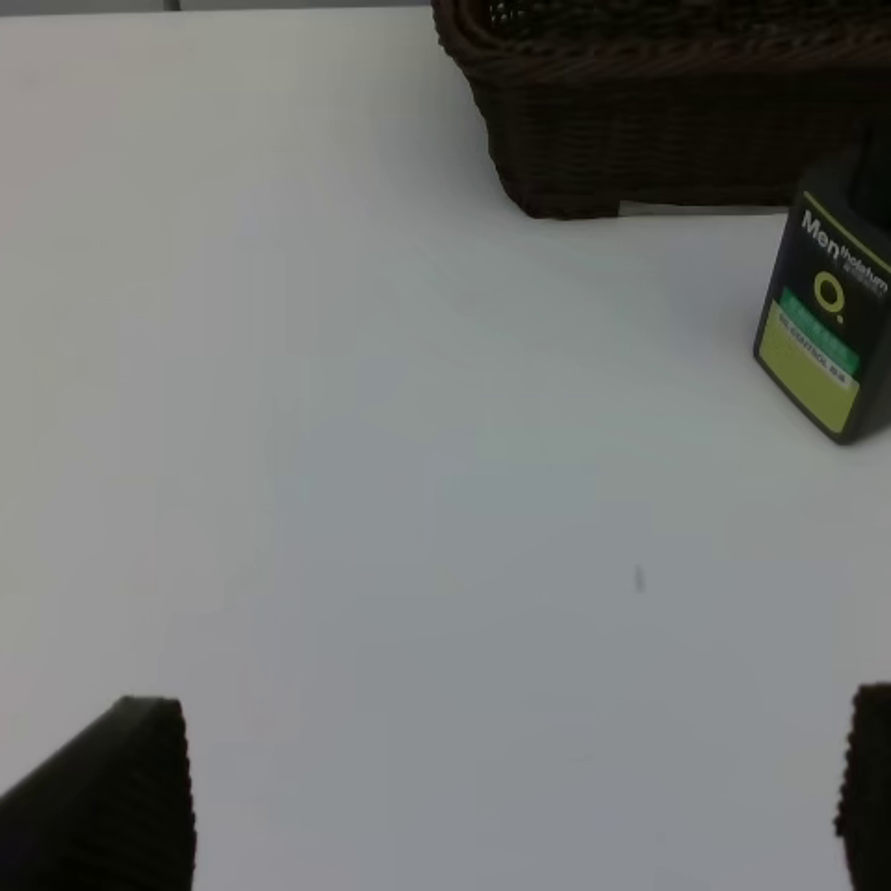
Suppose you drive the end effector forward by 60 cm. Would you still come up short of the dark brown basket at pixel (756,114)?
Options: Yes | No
No
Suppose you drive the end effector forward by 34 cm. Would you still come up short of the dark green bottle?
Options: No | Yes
No
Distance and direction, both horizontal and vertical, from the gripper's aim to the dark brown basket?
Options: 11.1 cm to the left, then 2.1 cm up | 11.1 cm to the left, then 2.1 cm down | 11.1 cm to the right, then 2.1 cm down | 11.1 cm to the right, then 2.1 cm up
11.1 cm to the right, then 2.1 cm up
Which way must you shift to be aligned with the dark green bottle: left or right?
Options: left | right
right
